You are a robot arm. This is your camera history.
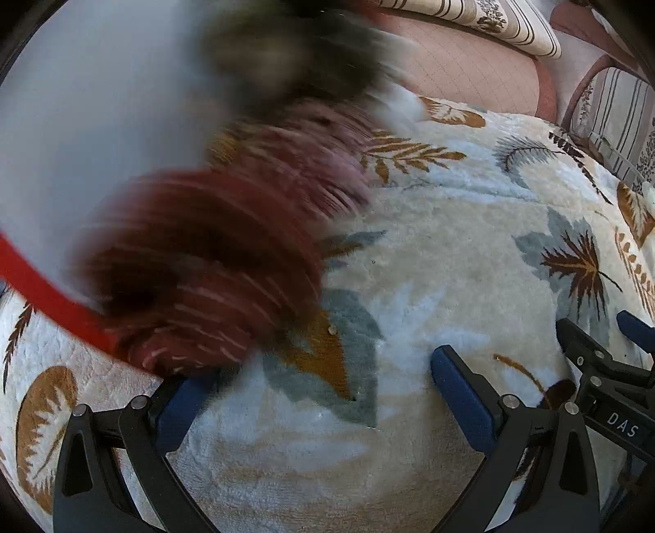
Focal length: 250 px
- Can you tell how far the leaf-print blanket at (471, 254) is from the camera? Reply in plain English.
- The leaf-print blanket at (471, 254) sits 5.3 inches from the camera.
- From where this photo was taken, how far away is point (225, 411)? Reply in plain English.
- The range from the camera to point (225, 411) is 3.5 inches.
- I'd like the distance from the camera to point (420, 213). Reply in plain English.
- Relative to the camera, point (420, 213) sits at a depth of 6.1 inches.
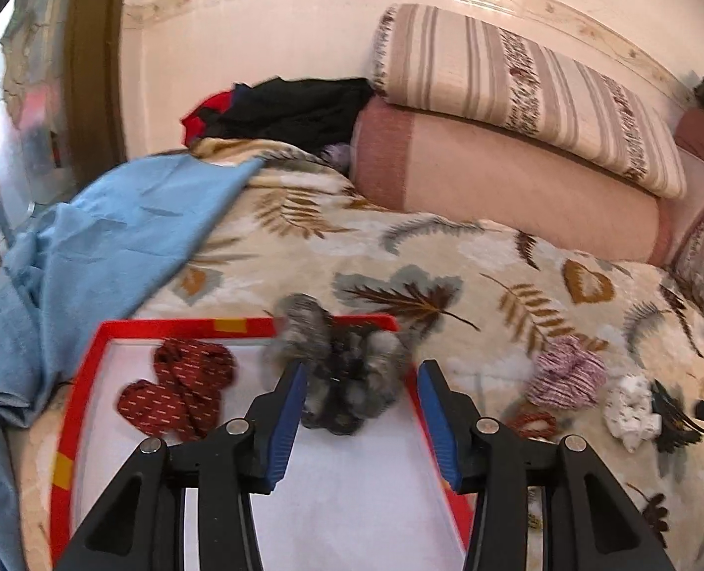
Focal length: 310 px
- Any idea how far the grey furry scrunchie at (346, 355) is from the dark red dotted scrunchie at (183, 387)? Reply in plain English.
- From the grey furry scrunchie at (346, 355) to the dark red dotted scrunchie at (183, 387) it is 4.4 inches.
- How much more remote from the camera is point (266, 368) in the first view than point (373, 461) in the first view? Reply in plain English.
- The depth of point (266, 368) in the first view minus the depth of point (373, 461) in the first view comes out to 1.0 inches.
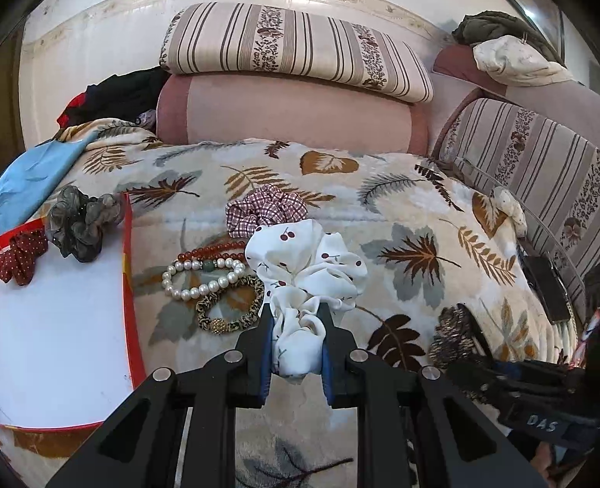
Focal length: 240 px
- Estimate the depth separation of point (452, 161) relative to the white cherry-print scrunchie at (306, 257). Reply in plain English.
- Behind the white cherry-print scrunchie at (306, 257), at a greater camera distance, sits point (452, 161), by 18.3 inches.
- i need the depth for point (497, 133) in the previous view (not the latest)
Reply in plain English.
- Point (497, 133) in the previous view (not the latest) appears at a camera distance of 17.9 inches.
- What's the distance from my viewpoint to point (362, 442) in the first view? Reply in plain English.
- Point (362, 442) in the first view lies at roughly 3.2 inches from the camera.
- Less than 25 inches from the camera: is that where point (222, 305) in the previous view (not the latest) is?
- Yes.
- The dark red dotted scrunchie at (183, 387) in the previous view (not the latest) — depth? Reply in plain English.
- The dark red dotted scrunchie at (183, 387) in the previous view (not the latest) lies at roughly 6.7 inches from the camera.
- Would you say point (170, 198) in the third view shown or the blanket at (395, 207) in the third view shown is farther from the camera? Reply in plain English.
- Of point (170, 198) in the third view shown and the blanket at (395, 207) in the third view shown, the one sitting further away is the blanket at (395, 207) in the third view shown.
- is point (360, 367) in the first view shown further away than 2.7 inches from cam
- Yes.
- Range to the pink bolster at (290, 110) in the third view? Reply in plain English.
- Along the camera's viewing axis, the pink bolster at (290, 110) in the third view is 20.7 inches out.
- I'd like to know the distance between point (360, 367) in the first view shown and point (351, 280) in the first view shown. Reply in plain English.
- A straight line from point (360, 367) in the first view shown to point (351, 280) in the first view shown would be 1.8 inches long.
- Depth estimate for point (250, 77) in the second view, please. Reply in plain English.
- Point (250, 77) in the second view appears at a camera distance of 27.0 inches.
